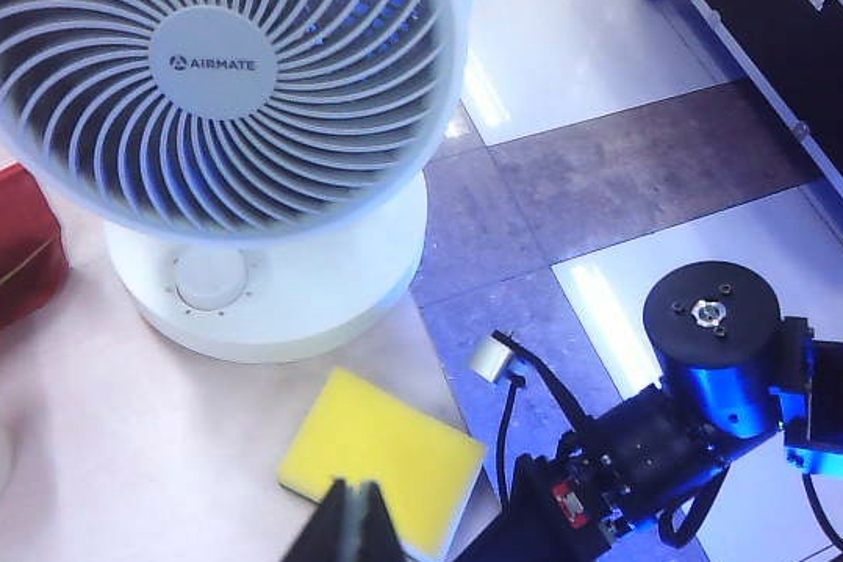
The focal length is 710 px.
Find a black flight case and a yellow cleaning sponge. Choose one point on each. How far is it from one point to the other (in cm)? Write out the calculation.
Black flight case: at (803, 3), depth ≈ 140.2 cm
Yellow cleaning sponge: at (382, 464), depth ≈ 39.3 cm
Difference across the image ≈ 93.9 cm
Depth difference = 140.2 - 39.3 = 100.9 cm
Distance = sqrt(difference across the image^2 + depth difference^2) = sqrt(93.9^2 + 100.9^2) = 137.8 cm
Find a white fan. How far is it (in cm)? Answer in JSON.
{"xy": [208, 66], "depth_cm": 26.4}
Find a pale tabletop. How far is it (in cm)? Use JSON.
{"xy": [114, 459], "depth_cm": 41.2}
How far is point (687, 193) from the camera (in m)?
1.507
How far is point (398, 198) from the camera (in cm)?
46.8
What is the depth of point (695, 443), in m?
0.364
